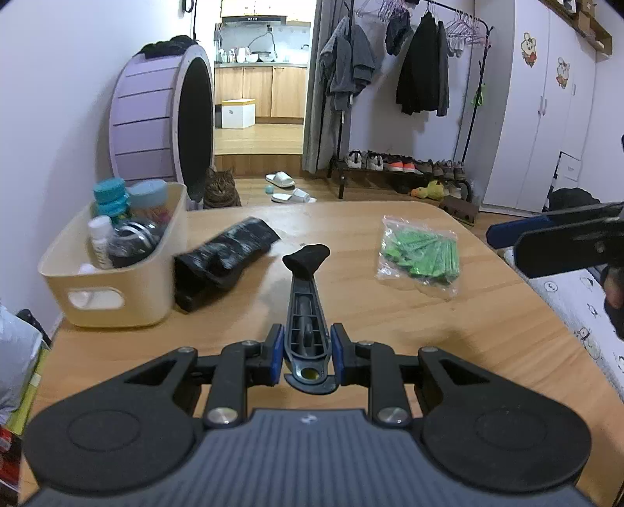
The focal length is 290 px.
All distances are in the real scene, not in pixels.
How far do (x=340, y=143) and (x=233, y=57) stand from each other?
2245 millimetres

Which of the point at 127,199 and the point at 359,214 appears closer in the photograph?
the point at 127,199

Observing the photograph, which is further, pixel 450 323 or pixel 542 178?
pixel 542 178

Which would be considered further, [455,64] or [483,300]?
[455,64]

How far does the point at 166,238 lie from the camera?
0.772ft

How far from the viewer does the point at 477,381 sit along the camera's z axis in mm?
72

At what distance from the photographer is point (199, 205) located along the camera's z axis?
3.971 ft

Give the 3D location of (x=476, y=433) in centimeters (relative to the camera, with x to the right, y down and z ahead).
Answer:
(3.7, 4.0, 4.8)

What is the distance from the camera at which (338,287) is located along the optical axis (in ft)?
1.008

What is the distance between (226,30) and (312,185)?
9.211ft

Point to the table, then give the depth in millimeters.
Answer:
(390, 312), 279 millimeters

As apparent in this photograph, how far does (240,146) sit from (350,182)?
37.25 inches

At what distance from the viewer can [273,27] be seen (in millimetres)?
2987

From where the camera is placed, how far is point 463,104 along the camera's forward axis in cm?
188.4

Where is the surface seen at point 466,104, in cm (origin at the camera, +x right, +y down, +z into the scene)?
(122.8, -119.5, 185.8)

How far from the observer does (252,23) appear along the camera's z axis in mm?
2845

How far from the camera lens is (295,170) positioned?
83.76 inches

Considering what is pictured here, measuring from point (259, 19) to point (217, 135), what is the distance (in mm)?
1777
